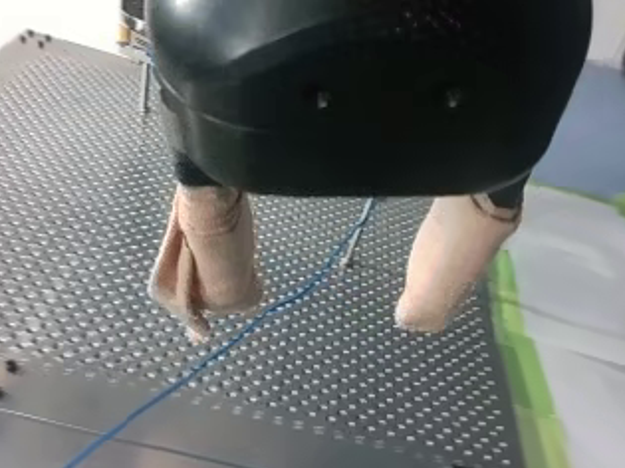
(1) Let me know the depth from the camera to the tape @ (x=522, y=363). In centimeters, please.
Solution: 74.3 centimeters.
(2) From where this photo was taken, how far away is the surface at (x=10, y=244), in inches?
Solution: 26.4 inches.
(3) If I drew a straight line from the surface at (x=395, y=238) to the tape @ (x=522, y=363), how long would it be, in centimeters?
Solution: 24.3 centimeters.
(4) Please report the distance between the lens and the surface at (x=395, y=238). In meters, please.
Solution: 0.873 meters.
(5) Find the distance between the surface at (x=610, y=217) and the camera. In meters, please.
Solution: 1.134 meters.
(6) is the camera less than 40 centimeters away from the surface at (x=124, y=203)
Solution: No.
